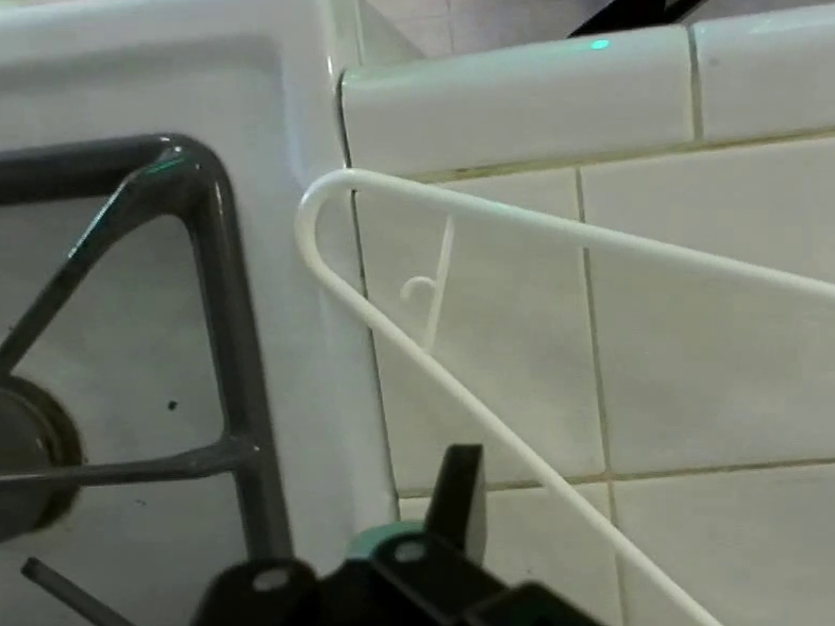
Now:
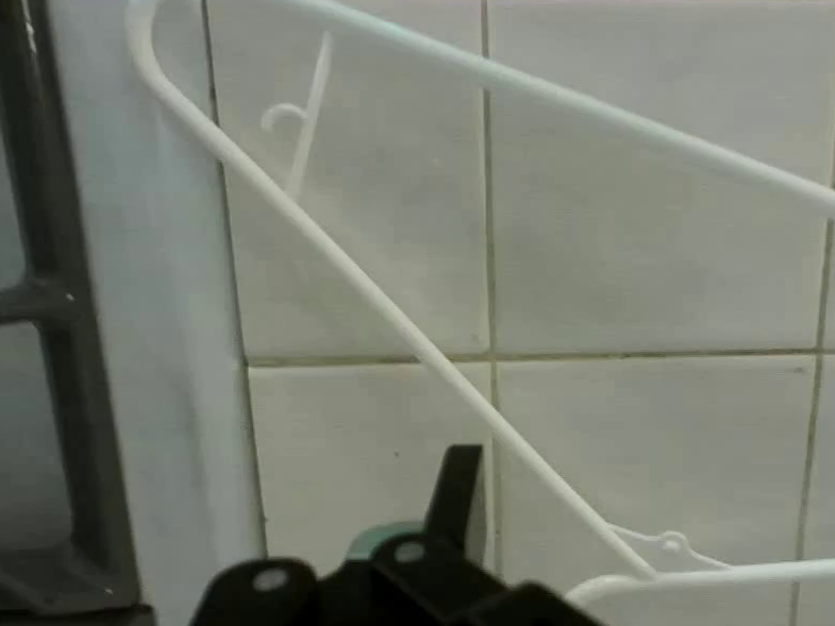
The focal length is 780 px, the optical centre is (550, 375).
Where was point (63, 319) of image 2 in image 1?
[253, 467]
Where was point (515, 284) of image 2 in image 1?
[623, 410]
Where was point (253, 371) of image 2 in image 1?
[403, 502]
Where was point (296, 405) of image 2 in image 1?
hidden
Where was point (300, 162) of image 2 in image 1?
[433, 322]
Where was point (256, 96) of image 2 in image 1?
[397, 273]
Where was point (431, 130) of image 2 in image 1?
[541, 284]
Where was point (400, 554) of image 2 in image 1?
on the gripper
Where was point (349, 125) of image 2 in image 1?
[472, 288]
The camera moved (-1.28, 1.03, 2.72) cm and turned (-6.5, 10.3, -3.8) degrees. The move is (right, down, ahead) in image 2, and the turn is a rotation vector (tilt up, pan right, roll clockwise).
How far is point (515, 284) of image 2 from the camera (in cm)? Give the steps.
In image 1: (623, 410)
Lens distortion: small
With the camera's turn undone = (623, 410) rotated by (6.5, -10.3, 3.8) degrees = (483, 321)
Parallax in y = 321 - 284 = 37 px
Pixels from centre = 321 - 375 = -54 px
Depth = (focal length · move down - pixels from centre · move ahead) / parallax = (780 · 1.03 - (-54) · 2.72) / 37 = (803.4 - (-146.88)) / 37 = 950.28 / 37 = 25.7 cm
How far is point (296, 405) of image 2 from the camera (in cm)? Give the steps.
In image 1: hidden, so can't triangulate
Depth ≈ 25.9 cm
